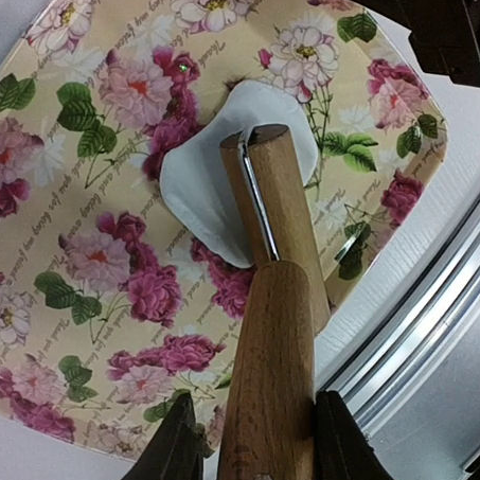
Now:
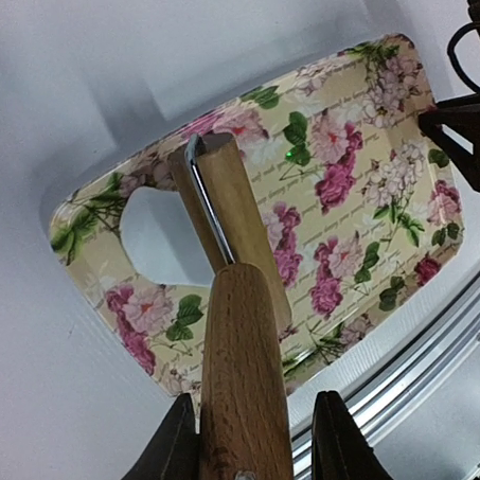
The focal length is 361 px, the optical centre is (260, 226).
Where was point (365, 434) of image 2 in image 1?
[396, 386]
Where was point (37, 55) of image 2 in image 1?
out of view
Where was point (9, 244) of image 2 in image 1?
out of view
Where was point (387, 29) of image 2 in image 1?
out of view
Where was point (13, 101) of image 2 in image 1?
out of view
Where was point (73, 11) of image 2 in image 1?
out of view
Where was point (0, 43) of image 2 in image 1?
out of view
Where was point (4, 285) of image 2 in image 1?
out of view
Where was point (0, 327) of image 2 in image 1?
out of view
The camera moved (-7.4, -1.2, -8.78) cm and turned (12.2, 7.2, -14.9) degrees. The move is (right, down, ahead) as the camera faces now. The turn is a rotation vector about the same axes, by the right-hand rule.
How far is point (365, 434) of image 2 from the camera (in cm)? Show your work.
Same point in image 1: (396, 386)
Lens distortion: too large to triangulate
Depth by eye ≈ 32.8 cm
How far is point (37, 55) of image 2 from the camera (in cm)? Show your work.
Same point in image 1: out of view, so can't triangulate
Depth by eye ≈ 16.5 cm
